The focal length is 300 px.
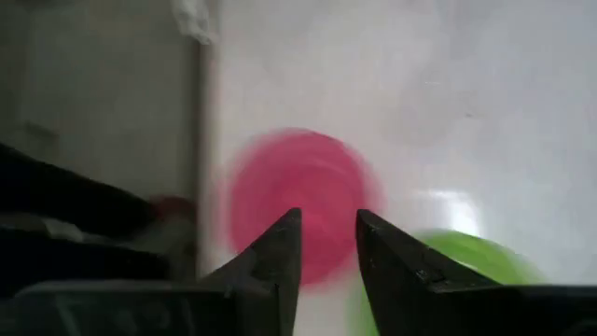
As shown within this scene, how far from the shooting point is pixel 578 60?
0.257m

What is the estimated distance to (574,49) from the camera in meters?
0.260

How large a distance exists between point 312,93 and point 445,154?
13.6 centimetres

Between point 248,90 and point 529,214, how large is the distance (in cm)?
27.5

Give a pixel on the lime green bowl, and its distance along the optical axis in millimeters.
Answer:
(476, 257), 225 millimeters

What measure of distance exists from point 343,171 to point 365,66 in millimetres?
108

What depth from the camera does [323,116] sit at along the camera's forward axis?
0.292 m

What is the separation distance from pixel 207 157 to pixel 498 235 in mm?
268

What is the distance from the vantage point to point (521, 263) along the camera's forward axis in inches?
9.03

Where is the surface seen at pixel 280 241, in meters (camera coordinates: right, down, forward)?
(-0.006, 0.018, 0.078)

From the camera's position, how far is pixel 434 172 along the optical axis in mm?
258

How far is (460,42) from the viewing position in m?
0.282

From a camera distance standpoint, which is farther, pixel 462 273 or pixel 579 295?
pixel 462 273

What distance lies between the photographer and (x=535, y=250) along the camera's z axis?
230 millimetres

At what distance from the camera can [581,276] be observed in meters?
0.220

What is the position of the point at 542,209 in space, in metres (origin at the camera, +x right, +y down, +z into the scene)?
(0.189, 0.031, 0.236)

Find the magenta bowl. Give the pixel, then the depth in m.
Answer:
[298, 200], 0.268 m

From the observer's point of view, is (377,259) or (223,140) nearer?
(377,259)
